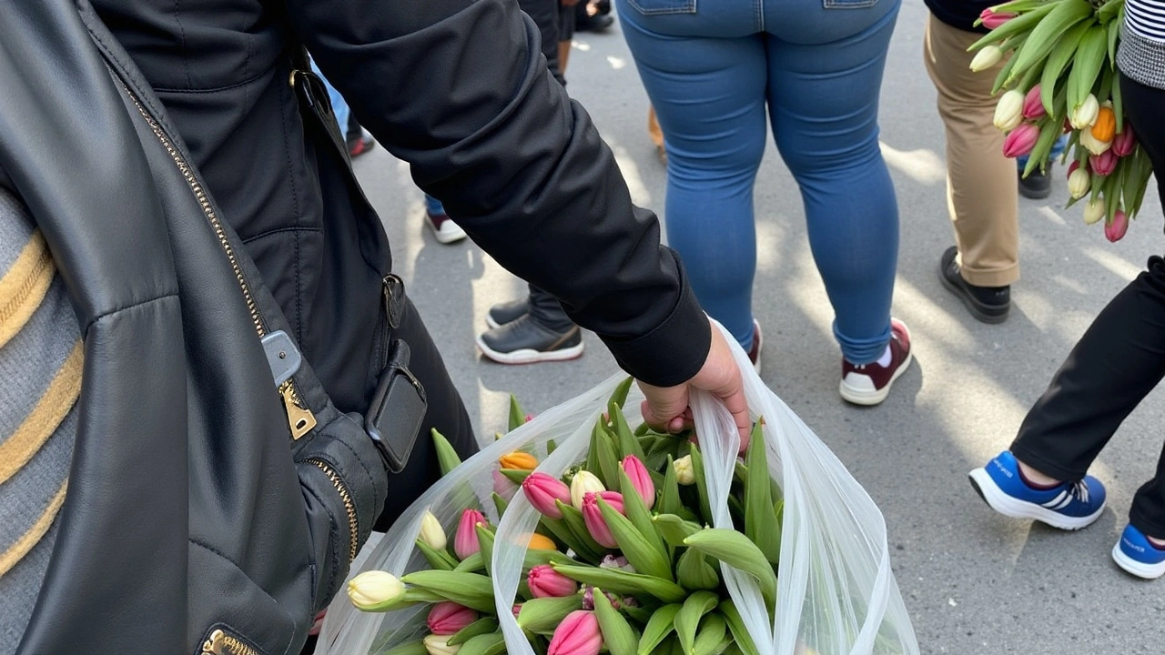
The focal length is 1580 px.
Which is farther from the spot the photo was taken from, the blue and white sneaker near (1035, 500) or the red and white sneaker near (876, 373)?
A: the blue and white sneaker
B: the red and white sneaker
B
Planning a pinch grasp: is the black leather shoe near (531, 343) narrower than the 0.18 ft finger gap?
A: No
B: Yes
A
how far is the black leather shoe near (531, 343) from the blue and white sneaker near (1035, 500) in real life
A: 10 ft
B: 4 ft
C: 6 ft
B
